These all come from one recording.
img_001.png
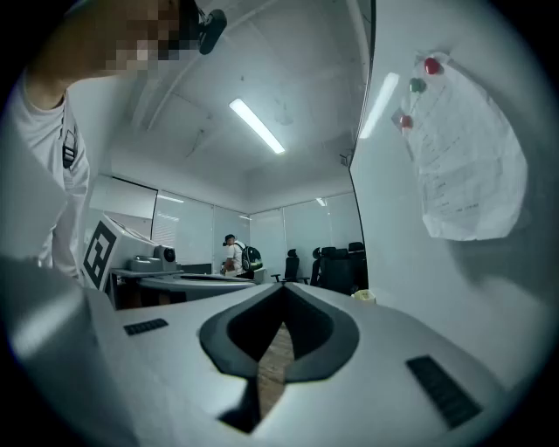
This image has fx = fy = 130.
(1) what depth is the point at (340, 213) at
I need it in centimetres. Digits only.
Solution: 278
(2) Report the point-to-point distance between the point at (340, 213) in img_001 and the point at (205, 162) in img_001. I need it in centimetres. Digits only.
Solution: 340
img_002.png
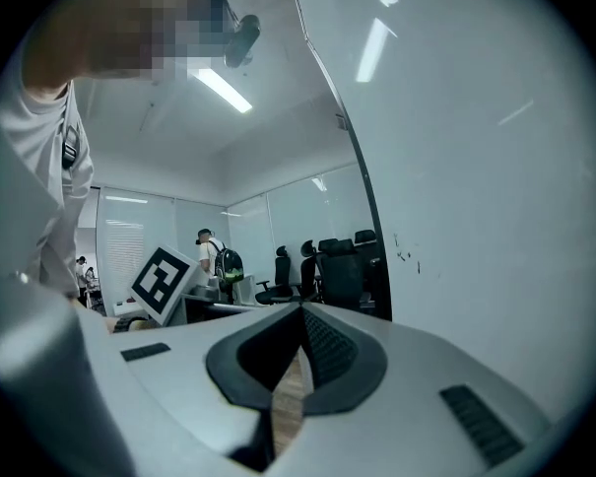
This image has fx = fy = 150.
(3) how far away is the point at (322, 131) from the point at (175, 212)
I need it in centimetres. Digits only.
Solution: 298
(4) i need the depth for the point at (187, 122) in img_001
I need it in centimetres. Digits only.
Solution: 183
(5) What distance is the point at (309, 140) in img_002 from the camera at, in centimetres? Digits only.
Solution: 239
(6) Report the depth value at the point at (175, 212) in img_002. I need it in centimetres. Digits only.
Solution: 219
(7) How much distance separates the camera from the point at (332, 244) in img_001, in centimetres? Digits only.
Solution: 278
